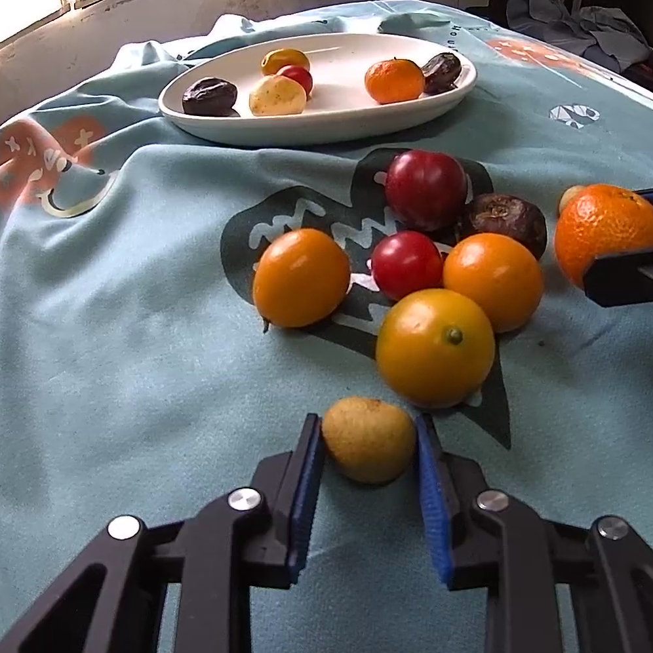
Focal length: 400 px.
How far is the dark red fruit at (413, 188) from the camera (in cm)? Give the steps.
Actual span ≈ 3.8 cm
Endpoints: (384, 183), (466, 198)
Apparent span = sqrt((466 - 384)^2 + (198 - 183)^2) = 83 px
Depth = focal length * actual span / apparent span = 400 * 3.8 / 83 = 18.3 cm
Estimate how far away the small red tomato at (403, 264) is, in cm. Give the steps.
Actual span ≈ 2.7 cm
Endpoints: (372, 274), (439, 253)
Apparent span = sqrt((439 - 372)^2 + (274 - 253)^2) = 70 px
Depth = focal length * actual span / apparent span = 400 * 2.7 / 70 = 15.4 cm
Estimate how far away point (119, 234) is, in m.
0.198
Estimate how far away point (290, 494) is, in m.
0.080
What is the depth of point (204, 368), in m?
0.144
